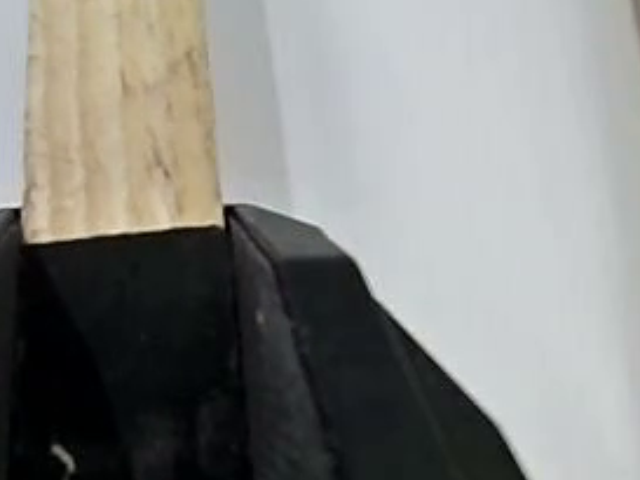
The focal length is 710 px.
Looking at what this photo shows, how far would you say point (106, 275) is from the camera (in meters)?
0.089

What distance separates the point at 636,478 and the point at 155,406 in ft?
0.241

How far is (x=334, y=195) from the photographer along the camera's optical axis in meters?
0.129

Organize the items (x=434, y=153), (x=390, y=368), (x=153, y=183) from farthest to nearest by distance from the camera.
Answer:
(x=434, y=153), (x=153, y=183), (x=390, y=368)

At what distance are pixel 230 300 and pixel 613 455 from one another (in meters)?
0.065

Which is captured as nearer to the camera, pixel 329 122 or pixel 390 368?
pixel 390 368

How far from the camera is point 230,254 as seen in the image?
3.59 inches

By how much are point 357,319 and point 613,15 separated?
10.9 cm

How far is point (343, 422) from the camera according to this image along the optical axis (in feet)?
0.202

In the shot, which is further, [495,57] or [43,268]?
[495,57]

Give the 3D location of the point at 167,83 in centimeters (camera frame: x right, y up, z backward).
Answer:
(-2.2, 2.3, -9.9)

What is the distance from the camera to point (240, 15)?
14.9 cm

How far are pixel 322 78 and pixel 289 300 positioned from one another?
0.079 meters

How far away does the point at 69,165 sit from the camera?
0.094 meters

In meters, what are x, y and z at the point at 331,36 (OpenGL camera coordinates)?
(0.002, 0.041, -0.145)

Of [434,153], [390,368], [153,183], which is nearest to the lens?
[390,368]

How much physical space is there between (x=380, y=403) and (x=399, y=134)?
3.12 inches

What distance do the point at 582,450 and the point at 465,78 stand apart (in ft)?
0.221

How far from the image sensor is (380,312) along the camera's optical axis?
0.072m

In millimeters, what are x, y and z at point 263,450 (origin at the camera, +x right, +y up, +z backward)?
(-6, -23, -80)

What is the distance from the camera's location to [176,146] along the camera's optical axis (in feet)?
0.314

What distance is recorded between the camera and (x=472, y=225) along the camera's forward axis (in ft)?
0.420
